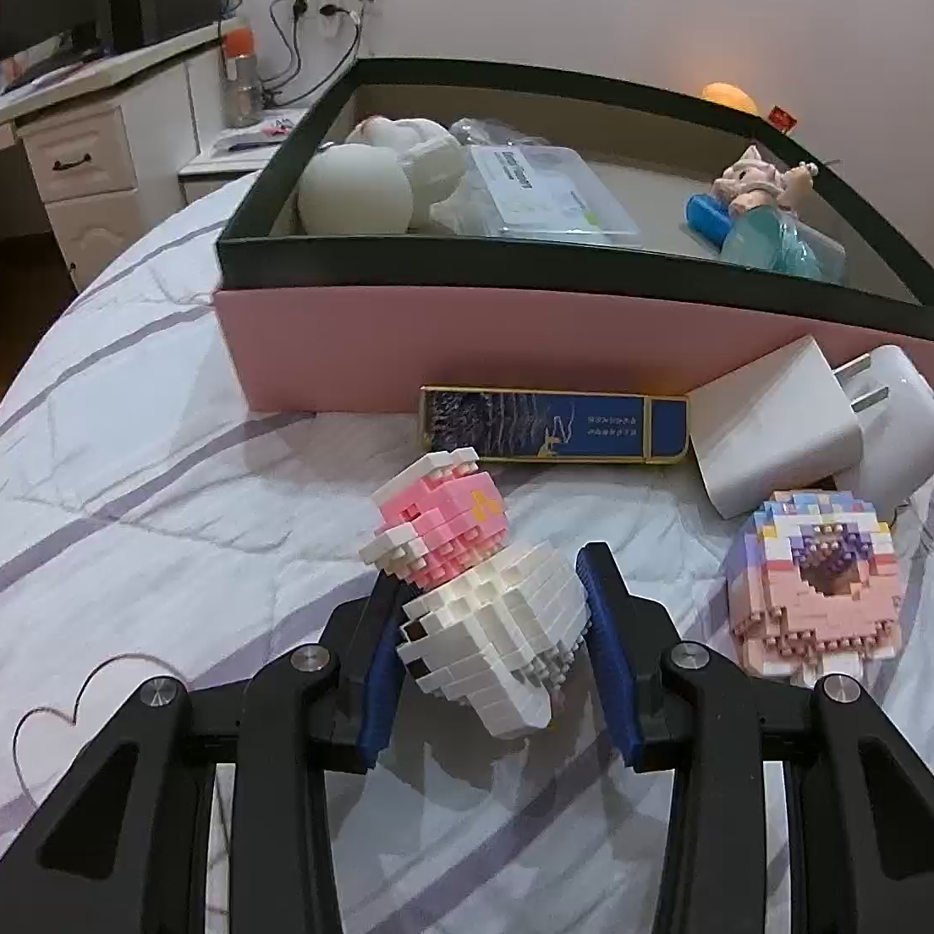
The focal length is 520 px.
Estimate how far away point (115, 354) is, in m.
0.15
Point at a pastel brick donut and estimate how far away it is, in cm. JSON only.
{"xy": [815, 579], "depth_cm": 10.9}
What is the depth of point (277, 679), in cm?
7.0
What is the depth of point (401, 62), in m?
0.26
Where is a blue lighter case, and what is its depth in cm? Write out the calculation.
Position in the image: (549, 423)
Opposite edges: (552, 463), (554, 392)
Size in the image = sqrt((554 - 552)**2 + (463 - 392)**2) = 71 px
Physical size ~ 1.9 cm
Distance = focal length * physical size / size in the image = 520 * 1.9 / 71 = 13.9 cm
